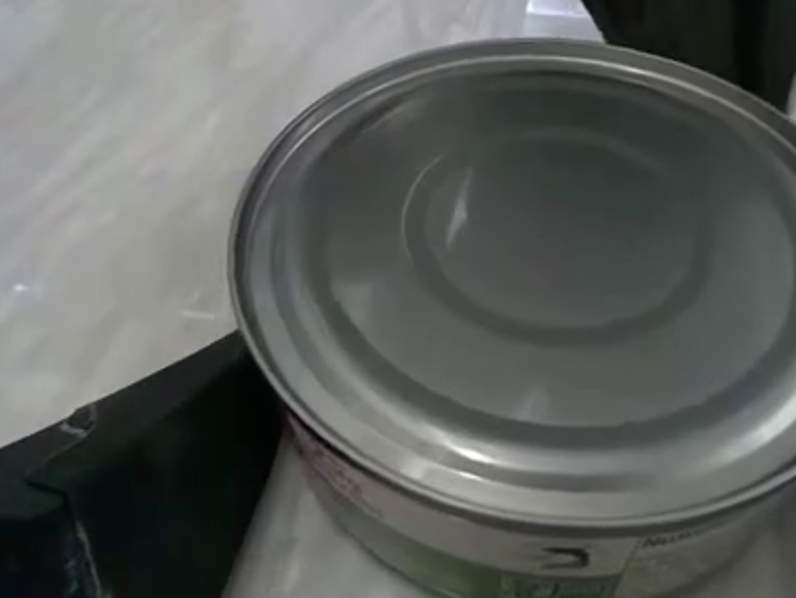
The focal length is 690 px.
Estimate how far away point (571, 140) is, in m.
0.102
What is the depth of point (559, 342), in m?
0.083
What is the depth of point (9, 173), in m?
0.149
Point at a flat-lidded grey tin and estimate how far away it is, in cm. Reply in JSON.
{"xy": [565, 283], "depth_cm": 8.9}
